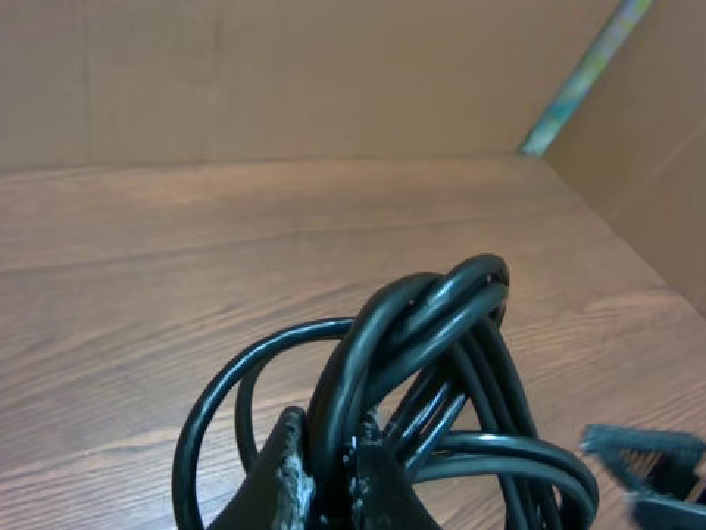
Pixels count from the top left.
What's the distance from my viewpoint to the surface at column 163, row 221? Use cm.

58.7 cm or so.

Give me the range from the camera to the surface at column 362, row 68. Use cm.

69.6 cm, roughly.

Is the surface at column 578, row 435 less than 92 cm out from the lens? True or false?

true

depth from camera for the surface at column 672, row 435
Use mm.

I'd say 325 mm.

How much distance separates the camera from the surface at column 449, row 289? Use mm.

The surface at column 449, row 289 sits about 112 mm away.

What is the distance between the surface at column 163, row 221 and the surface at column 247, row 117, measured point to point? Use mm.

It's about 194 mm.

